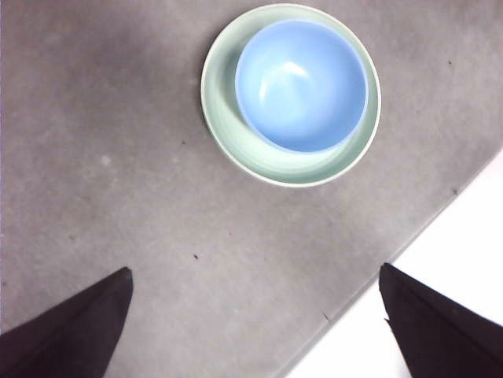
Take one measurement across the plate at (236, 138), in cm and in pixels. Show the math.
Physical size ≈ 20.4 cm
Opposite edges: (200, 95), (380, 95)
Size in the image = 380 − 200 = 180 px
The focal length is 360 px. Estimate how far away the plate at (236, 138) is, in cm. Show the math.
Distance from the camera = focal length × physical size / size in the image = 360 × 20.4 / 180 = 40.8 cm
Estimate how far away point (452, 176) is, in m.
0.439
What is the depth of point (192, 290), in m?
0.374
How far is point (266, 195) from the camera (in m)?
0.396
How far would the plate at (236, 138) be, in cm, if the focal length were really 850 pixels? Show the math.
Distance from the camera = focal length × physical size / size in the image = 850 × 20.4 / 180 = 96.3 cm
